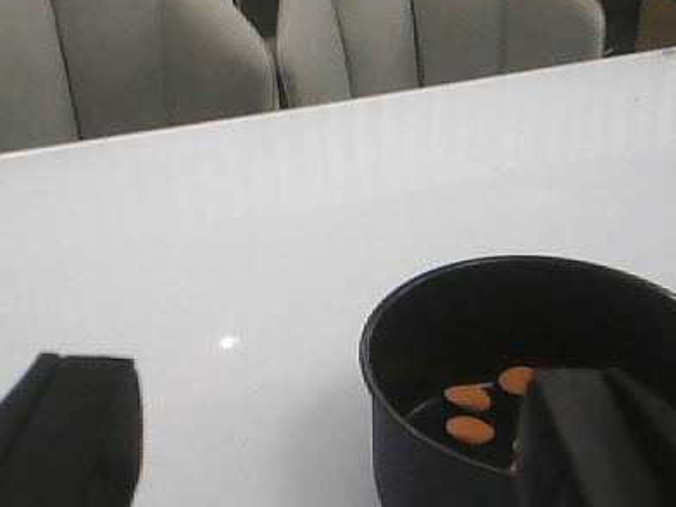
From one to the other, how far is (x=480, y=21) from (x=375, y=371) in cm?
93.8

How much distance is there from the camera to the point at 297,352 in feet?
1.777

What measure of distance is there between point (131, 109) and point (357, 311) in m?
0.667

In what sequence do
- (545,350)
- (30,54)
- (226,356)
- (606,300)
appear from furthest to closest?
(30,54), (226,356), (545,350), (606,300)

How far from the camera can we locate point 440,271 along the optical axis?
45.7 cm

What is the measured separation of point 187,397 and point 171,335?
0.228ft

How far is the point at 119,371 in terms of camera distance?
0.105m

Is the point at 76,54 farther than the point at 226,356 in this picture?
Yes

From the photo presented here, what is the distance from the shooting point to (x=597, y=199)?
2.339 ft

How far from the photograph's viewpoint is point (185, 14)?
3.571 ft

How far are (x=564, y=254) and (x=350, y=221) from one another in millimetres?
172

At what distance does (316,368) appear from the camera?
526mm

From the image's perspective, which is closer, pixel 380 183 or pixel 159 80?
pixel 380 183

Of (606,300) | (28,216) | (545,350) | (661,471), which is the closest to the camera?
(661,471)

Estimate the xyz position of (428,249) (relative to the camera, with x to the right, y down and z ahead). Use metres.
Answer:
(0.070, -0.003, 0.654)

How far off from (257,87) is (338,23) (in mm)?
181

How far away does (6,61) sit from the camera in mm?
1063

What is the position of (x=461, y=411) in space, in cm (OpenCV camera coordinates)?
(6.8, 8.7, 47.4)

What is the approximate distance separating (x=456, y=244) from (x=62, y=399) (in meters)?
0.573

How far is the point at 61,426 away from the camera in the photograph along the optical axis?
0.094m

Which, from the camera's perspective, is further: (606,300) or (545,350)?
(545,350)

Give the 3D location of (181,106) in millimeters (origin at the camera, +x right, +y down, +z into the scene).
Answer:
(-209, -198, 1125)

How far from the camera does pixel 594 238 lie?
2.157 ft
